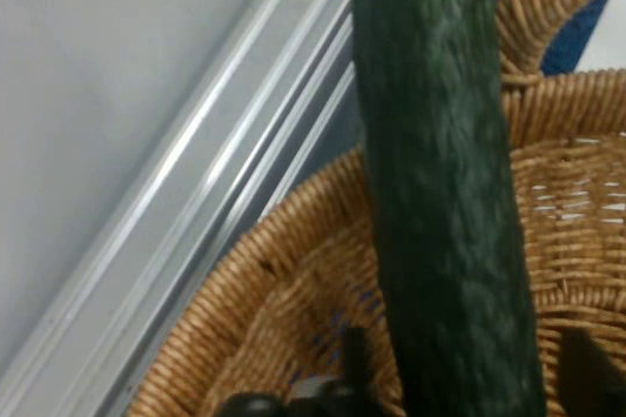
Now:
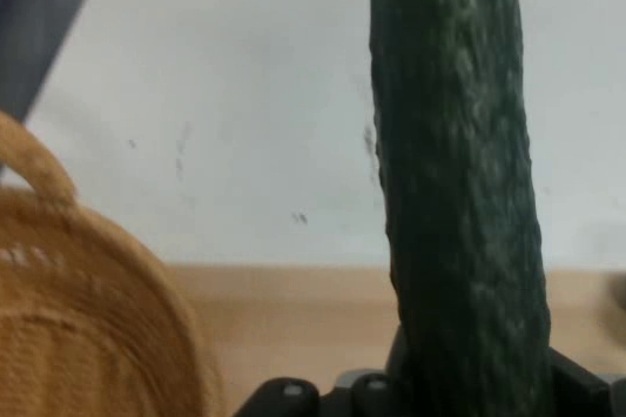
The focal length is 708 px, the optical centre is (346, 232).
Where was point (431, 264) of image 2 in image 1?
moved
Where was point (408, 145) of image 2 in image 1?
moved
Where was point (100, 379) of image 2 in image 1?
out of view
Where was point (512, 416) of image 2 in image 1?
moved
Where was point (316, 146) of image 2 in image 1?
out of view
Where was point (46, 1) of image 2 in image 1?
out of view
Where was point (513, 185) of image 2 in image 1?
moved
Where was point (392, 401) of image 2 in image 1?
on the gripper
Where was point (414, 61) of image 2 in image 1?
moved
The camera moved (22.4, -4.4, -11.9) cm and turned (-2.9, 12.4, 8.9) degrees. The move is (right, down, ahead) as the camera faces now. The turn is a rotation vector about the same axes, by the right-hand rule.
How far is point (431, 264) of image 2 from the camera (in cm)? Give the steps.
Match in image 1: it moved, so can't triangulate
Estimated depth ≈ 13.3 cm
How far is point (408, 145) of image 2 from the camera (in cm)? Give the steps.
Match in image 1: it moved, so can't triangulate
Estimated depth ≈ 13.4 cm
